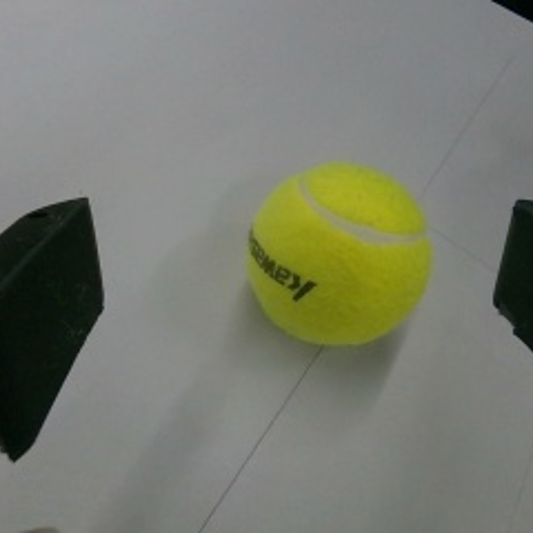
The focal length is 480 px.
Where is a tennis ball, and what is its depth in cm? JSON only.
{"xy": [338, 260], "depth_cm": 14.7}
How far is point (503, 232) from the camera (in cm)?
25.0
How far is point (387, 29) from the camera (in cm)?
32.4
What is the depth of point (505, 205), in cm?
26.1
